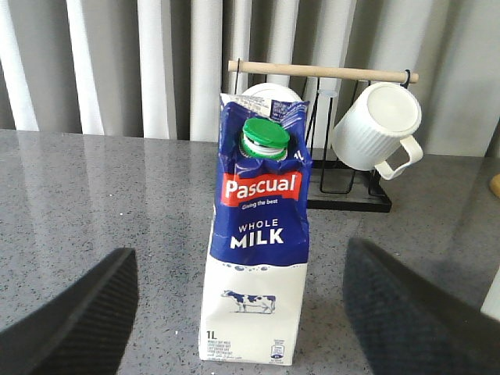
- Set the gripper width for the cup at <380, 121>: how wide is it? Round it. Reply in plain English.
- The estimated width of the cup at <380, 121> is 10 centimetres.
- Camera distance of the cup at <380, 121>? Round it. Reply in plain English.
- The range from the camera to the cup at <380, 121> is 44 centimetres.
